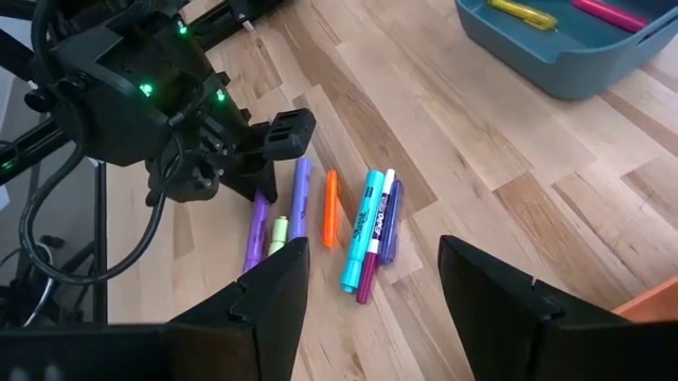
If the gripper needs to reach the purple marker at (260, 215), does it go left or right from the camera's viewpoint?
left

Starting at the teal marker at (366, 217) in the picture, which direction, right or left, leads horizontally to the purple marker at (260, 215)?
left

In photo terms, if a rope tied to the blue bin at (575, 58) is pulled leftwards, does the blue bin at (575, 58) move away from the centre or toward the centre?
toward the centre

